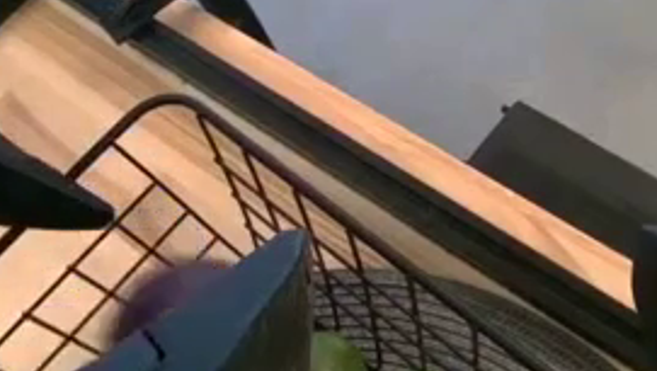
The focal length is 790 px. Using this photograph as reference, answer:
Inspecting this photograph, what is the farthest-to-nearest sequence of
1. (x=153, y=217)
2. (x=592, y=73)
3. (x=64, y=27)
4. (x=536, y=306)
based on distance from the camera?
(x=592, y=73) → (x=64, y=27) → (x=153, y=217) → (x=536, y=306)

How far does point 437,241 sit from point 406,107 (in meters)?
1.094

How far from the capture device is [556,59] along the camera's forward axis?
4.697 feet

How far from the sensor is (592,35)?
1433mm

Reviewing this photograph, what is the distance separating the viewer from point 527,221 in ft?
1.263

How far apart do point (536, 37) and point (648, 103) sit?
9.86 inches

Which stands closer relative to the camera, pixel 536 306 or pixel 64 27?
pixel 536 306

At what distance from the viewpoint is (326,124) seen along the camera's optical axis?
1.450 ft

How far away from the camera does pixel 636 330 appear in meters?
0.348

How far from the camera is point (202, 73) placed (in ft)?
1.606

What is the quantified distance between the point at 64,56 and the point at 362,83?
3.363 ft

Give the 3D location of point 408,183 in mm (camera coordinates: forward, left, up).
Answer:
(410, -43, 2)

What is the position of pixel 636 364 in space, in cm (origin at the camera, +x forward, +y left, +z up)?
(34.7, -13.9, -8.1)

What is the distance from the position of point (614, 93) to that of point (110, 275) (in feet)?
3.707

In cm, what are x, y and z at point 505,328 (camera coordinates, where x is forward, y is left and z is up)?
(37.6, -8.6, -6.8)

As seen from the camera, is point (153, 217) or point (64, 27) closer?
point (153, 217)

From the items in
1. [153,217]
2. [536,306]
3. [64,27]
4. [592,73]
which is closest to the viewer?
[536,306]

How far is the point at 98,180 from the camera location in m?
0.491

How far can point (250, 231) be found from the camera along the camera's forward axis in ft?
1.416

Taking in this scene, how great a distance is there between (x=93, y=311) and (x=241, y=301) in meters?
0.373

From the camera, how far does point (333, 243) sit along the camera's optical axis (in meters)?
0.426

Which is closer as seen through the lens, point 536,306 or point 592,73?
point 536,306

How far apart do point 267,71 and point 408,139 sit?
0.327ft
